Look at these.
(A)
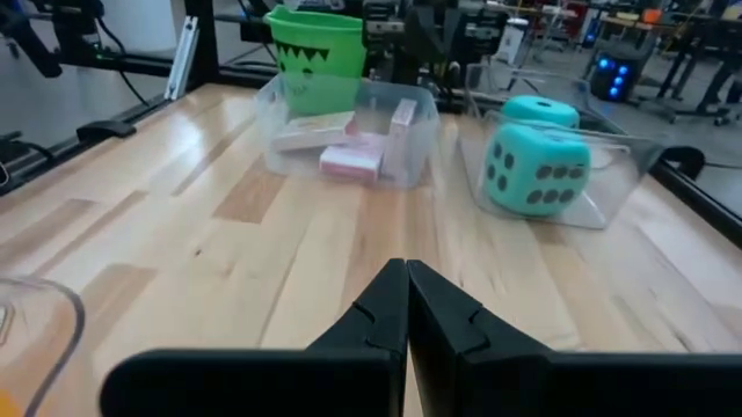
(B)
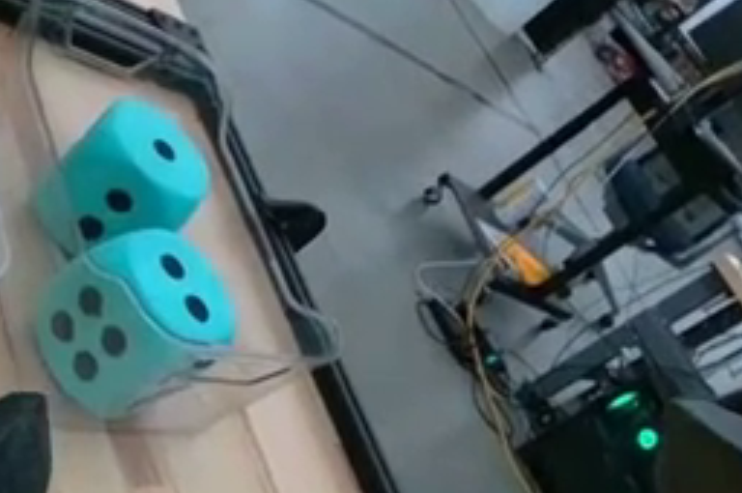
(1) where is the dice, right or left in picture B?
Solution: Left
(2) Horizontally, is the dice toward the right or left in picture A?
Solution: Right
